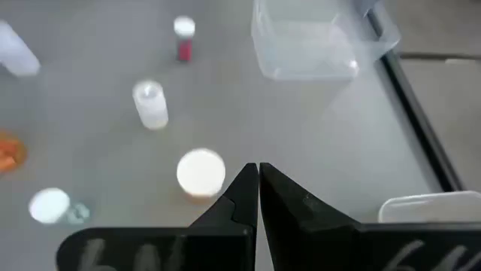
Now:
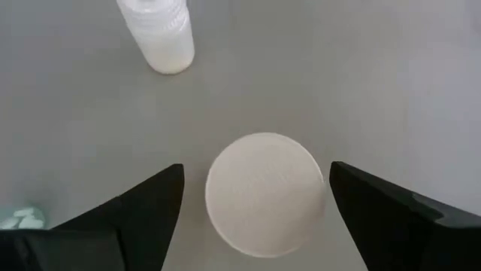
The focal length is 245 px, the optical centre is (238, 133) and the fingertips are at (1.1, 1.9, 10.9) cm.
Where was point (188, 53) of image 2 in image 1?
[165, 119]
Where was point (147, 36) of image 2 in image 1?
[145, 113]
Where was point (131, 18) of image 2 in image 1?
[139, 105]
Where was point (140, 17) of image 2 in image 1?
[143, 105]
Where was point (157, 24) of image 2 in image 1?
[151, 108]
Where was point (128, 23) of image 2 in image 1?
[137, 107]
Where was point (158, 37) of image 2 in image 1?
[150, 113]
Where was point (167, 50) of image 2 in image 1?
[155, 119]
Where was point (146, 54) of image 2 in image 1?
[143, 121]
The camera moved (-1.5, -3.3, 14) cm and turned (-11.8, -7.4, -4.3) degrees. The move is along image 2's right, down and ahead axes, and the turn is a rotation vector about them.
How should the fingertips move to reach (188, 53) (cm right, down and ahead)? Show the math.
In image 1: (165, 119)
Lens distortion: small, but the parallax is too slight for a reliable depth
Estimated depth ≈ 15.3 cm
Right of the camera = (x − centre x) × depth ÷ focal length = (188 − 238) × 15.3 ÷ 245 = -3.1 cm
Down from the camera = (y − centre y) × depth ÷ focal length = (53 − 133) × 15.3 ÷ 245 = -5.0 cm
Offset = (right, down, depth) − fingertips = (-3.1, -5.0, 15.3) − (1.1, 1.9, 10.9) = (-4.2, -6.9, 4.4) cm
Between the fingers? no
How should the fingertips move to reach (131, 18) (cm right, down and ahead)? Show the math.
In image 1: (139, 105)
Lens distortion: small
Without the rotation = (139, 105) rotated by (11.8, 7.4, 4.3) degrees = (175, 48)
Disparity in x = 175 − 131 = 44 px
Pixels from centre = 175 − 238 = -63 px
Depth = (focal length × move right − pixels from centre × move ahead) ÷ disparity = (245 × (-1.5) − (-63) × 14) ÷ 44 = (-367.5 − (-882)) ÷ 44 = 514.5 ÷ 44 = 11.7 cm
Right of the camera = (x − centre x) × depth ÷ focal length = (131 − 238) × 11.7 ÷ 245 = -5.1 cm
Down from the camera = (y − centre y) × depth ÷ focal length = (18 − 133) × 11.7 ÷ 245 = -5.5 cm
Offset = (right, down, depth) − fingertips = (-5.1, -5.5, 11.7) − (1.1, 1.9, 10.9) = (-6.2, -7.4, 0.8) cm
Between the fingers? no
